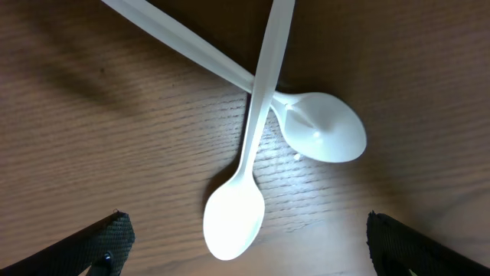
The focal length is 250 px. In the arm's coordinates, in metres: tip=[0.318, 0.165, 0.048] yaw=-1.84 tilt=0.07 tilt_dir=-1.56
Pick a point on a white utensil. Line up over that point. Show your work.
White utensil: pixel (320, 125)
Going straight down, the gripper lands at: (239, 156)
Offset right in the image ≈ 0.046 m
Offset up in the image ≈ 0.019 m
Image right, in the arm's axes = (cos(yaw), sin(yaw)) = (cos(-1.84), sin(-1.84)) = (-0.266, -0.964)
Image up, in the arm's axes = (-sin(yaw), cos(yaw)) = (0.964, -0.266)
Move = offset right × image right + offset up × image up = 0.046 × (-0.266, -0.964) + 0.019 × (0.964, -0.266) = (0.006, -0.049) m
New position = tip + move = (0.318, 0.165) + (0.006, -0.049) = (0.324, 0.116) m
Length of the move = √(0.006² + (-0.049)²) = 0.049 m
Lined up to begin with (within 0.02 m)? 0.049 ≥ 0.02, so no
